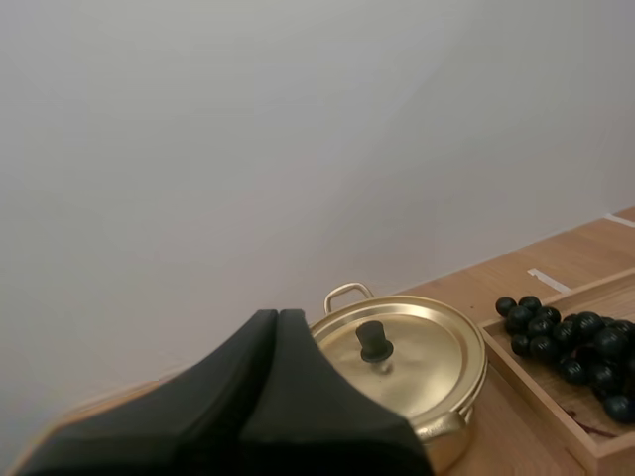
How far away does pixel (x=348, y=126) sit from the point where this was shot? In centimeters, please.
~45.7 cm
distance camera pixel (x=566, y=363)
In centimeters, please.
~30.1 cm
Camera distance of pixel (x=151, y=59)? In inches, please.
~15.6 in
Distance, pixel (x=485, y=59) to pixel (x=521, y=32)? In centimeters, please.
~5.3 cm
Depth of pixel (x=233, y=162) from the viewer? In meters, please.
~0.447 m
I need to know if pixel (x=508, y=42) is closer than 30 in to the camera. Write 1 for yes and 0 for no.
1
